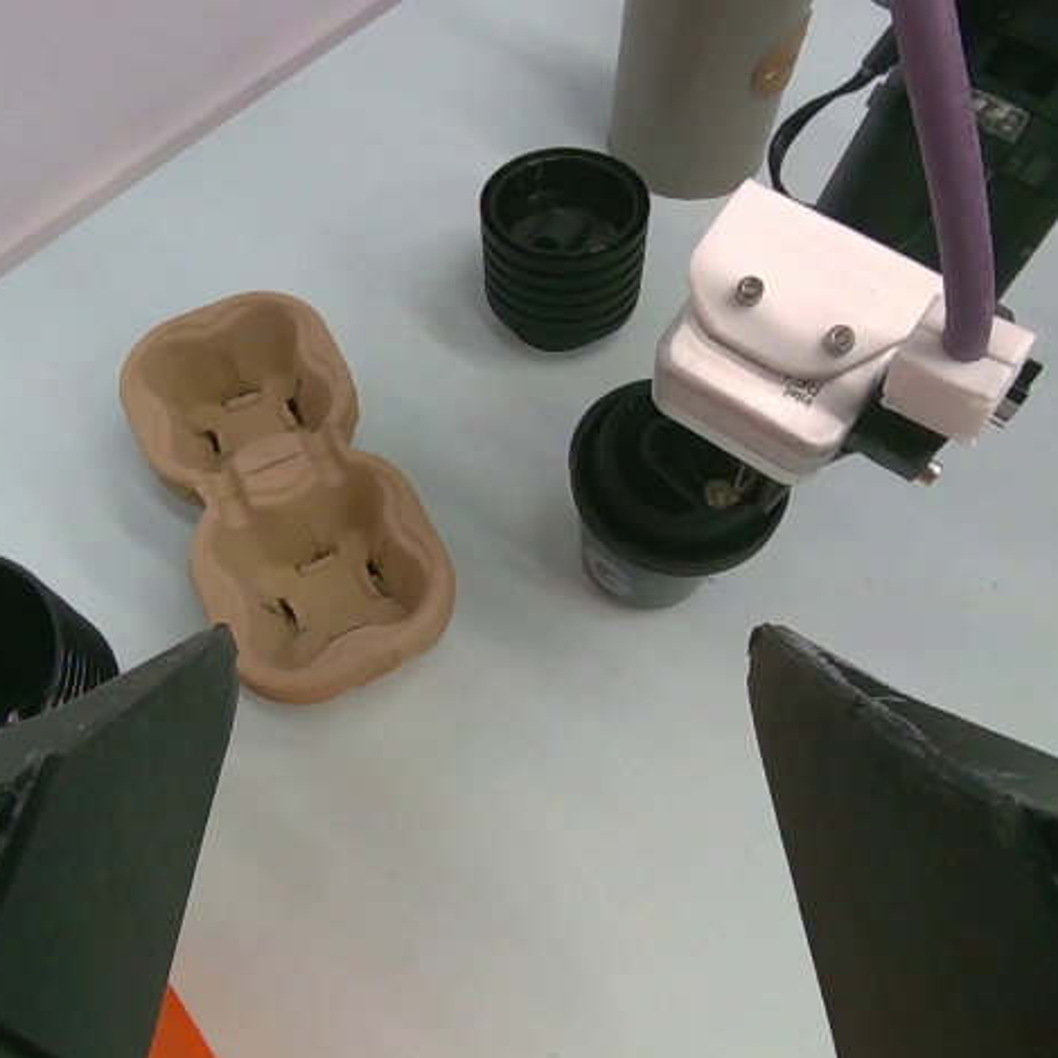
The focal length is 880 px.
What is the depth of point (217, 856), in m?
0.389
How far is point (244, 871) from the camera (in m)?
0.386
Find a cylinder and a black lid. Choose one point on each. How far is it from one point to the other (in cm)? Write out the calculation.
Cylinder: at (704, 66), depth ≈ 49.0 cm
Black lid: at (644, 472), depth ≈ 34.7 cm
Difference across the image ≈ 24.7 cm
Depth difference = 49.0 - 34.7 = 14.3 cm
Straight-line distance = sqrt(difference across the image^2 + depth difference^2) = sqrt(24.7^2 + 14.3^2) = 28.5 cm
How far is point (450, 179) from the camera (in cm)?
57.6
